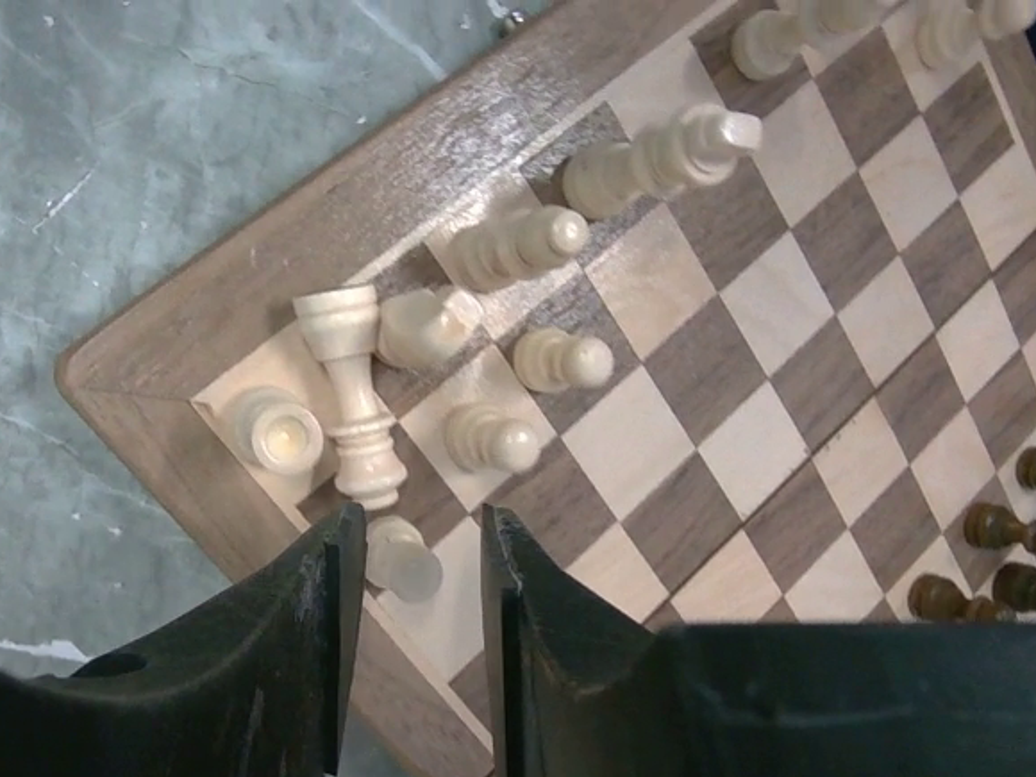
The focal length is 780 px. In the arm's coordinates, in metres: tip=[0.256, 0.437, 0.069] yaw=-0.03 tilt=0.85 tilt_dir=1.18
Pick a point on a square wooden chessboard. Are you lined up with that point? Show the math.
Square wooden chessboard: pixel (856, 308)
Spot straight below the gripper: (389, 502)
Error right in the image ≈ 0.149 m
Error up in the image ≈ 0.046 m
Image right, in the arm's axes = (cos(yaw), sin(yaw)) = (cos(-0.03), sin(-0.03)) = (1.000, -0.030)
Image up, in the arm's axes = (-sin(yaw), cos(yaw)) = (0.030, 1.000)
Move = error right * image right + error up * image up = 0.149 * (1.000, -0.030) + 0.046 * (0.030, 1.000) = (0.150, 0.042) m
Goal = tip + move = (0.256, 0.437) + (0.150, 0.042) = (0.406, 0.479) m
Distance to move = sqrt(0.150^2 + 0.042^2) = 0.156 m
Lined up (within 0.02 m)? 0.156 >= 0.02, so no
